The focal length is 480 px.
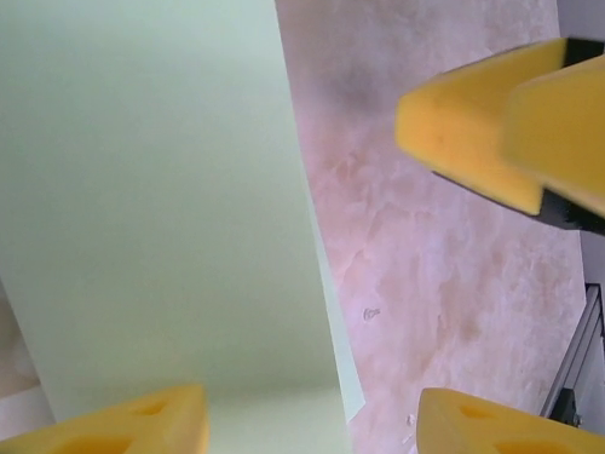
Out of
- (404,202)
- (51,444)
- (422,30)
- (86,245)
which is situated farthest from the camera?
(422,30)

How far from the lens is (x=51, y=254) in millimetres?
95

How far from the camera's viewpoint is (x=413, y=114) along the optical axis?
0.430 feet

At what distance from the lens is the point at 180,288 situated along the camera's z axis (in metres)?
0.10

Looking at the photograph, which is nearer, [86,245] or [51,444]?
[51,444]

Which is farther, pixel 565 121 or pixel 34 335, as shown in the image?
pixel 34 335

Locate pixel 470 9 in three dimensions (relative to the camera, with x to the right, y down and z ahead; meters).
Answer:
(0.113, -0.147, 0.320)

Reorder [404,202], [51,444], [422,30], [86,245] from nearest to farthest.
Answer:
[51,444] < [86,245] < [404,202] < [422,30]

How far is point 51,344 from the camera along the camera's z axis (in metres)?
0.10

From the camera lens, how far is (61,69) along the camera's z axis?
0.09 meters

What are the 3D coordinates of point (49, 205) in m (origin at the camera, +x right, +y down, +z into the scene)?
(-0.049, -0.004, 0.093)

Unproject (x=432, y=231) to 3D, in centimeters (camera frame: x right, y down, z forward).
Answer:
(7.4, 0.3, 27.1)

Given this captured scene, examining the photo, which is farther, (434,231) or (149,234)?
(434,231)

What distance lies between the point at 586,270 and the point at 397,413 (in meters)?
0.53

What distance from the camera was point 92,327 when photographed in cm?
9.8

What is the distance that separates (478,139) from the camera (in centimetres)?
13.3

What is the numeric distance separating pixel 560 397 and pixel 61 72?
21.08 inches

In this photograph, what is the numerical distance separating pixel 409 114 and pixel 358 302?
10.6 centimetres

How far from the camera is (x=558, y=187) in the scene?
0.07 m

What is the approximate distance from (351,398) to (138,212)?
0.15 meters

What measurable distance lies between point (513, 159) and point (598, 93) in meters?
0.01

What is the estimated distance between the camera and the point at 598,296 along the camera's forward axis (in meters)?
0.64

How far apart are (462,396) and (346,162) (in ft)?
0.46
